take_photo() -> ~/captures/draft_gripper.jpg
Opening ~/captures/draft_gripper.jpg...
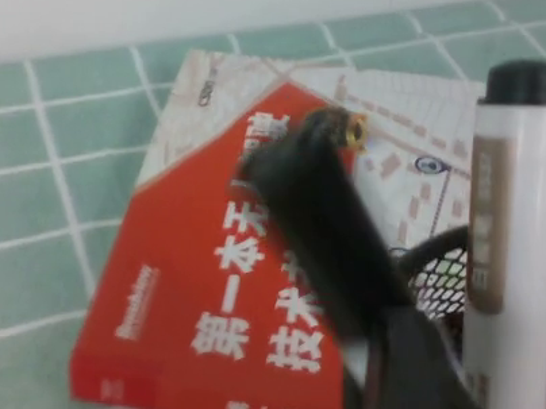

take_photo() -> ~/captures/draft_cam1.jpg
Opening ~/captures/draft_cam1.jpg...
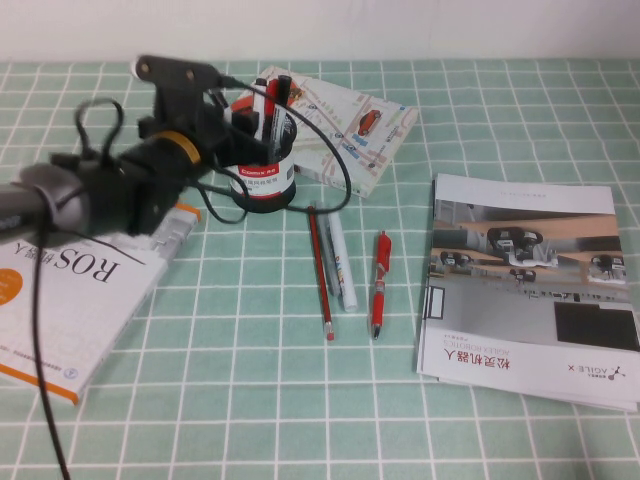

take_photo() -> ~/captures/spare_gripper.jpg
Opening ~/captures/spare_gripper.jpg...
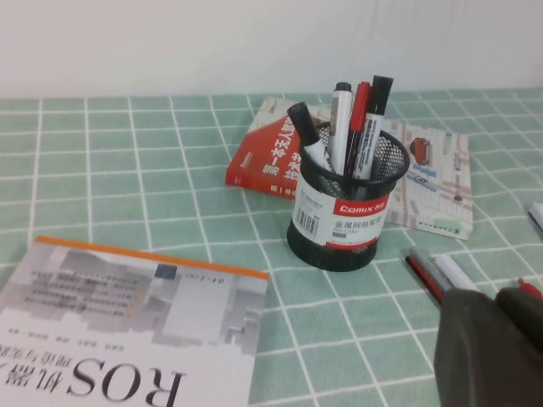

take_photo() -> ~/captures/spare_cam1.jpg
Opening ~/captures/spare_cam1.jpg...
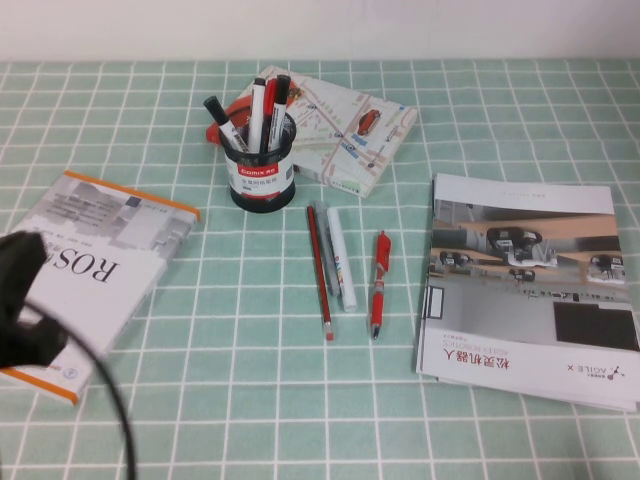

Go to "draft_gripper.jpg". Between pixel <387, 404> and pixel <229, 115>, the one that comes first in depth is pixel <387, 404>.
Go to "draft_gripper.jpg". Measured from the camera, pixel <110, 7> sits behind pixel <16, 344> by 13 cm.
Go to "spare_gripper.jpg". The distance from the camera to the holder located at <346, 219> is 46 cm.
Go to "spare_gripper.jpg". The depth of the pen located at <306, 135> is 45 cm.
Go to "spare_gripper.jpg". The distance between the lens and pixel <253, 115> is 71 cm.
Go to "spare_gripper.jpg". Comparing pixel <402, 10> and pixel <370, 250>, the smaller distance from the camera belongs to pixel <370, 250>.
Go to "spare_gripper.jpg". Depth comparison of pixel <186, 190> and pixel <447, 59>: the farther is pixel <447, 59>.
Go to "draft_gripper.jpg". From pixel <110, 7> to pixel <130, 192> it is 12 cm.
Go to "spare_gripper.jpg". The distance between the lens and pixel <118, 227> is 51 cm.
